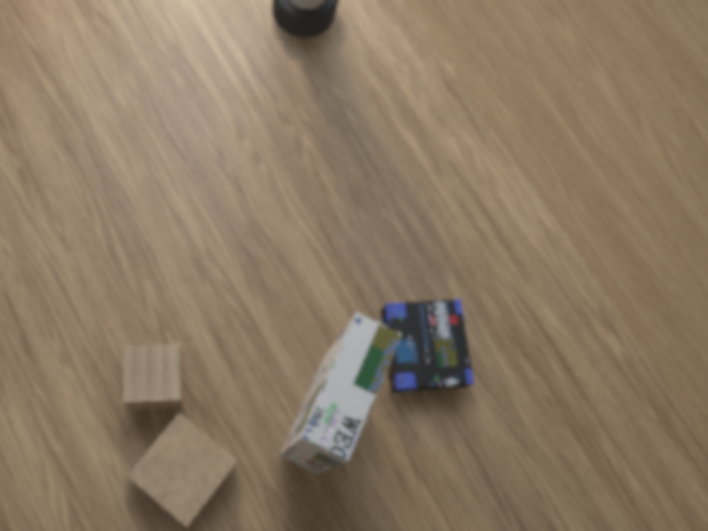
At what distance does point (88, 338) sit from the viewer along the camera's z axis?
2.348 ft

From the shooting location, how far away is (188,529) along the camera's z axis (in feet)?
2.249

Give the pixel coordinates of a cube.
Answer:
(152, 376)

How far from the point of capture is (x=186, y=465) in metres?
0.668

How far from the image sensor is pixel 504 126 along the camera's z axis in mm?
1722

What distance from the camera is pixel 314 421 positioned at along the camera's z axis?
54.7 cm

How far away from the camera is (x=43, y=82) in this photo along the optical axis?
30.65 inches

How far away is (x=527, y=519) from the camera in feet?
2.418

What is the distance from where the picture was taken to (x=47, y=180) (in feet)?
2.462
